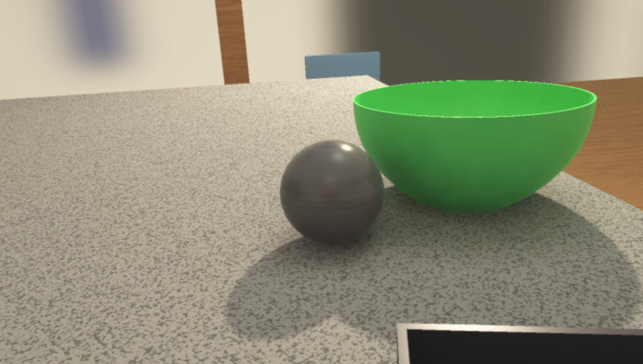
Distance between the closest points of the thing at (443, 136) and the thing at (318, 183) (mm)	14
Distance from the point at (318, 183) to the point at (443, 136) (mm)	71
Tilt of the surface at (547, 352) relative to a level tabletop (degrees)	90
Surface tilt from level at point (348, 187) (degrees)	65
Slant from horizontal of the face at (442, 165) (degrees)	70
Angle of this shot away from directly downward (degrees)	71
